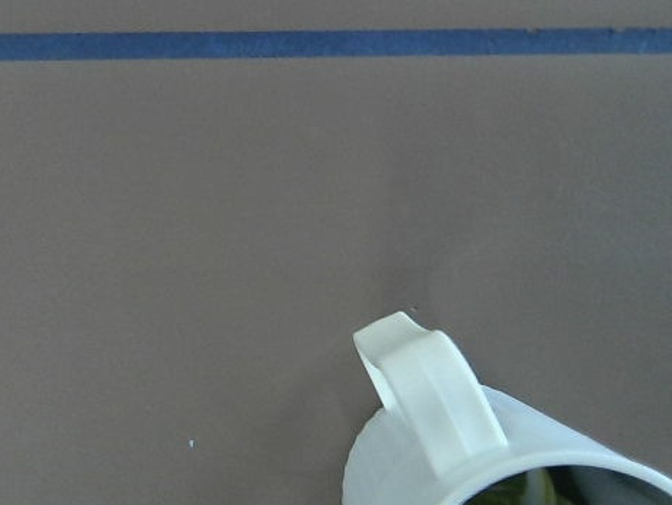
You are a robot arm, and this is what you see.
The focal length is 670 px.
Q1. Depth to the spot at (x=283, y=292), please.
(A) 24.0 cm
(B) 15.8 cm
A1. (A) 24.0 cm

Q2. Need depth of the spot at (x=661, y=394) from the camera.
(A) 25.4 cm
(B) 11.7 cm
A2. (A) 25.4 cm

Q3. How far is the spot at (x=306, y=472) from me, looking through this camera?
(A) 15.8 cm
(B) 24.1 cm
(C) 10.4 cm
(D) 36.7 cm
A3. (B) 24.1 cm

Q4. Let me know the depth of the spot at (x=495, y=207).
(A) 24.8 cm
(B) 3.9 cm
(C) 7.2 cm
(D) 13.4 cm
A4. (A) 24.8 cm

Q5. Give me the range from the camera to the spot at (x=304, y=364).
(A) 3.3 cm
(B) 12.4 cm
(C) 6.4 cm
(D) 24.1 cm
A5. (D) 24.1 cm

Q6. The spot at (x=59, y=256) — depth?
(A) 23.2 cm
(B) 48.3 cm
A6. (A) 23.2 cm

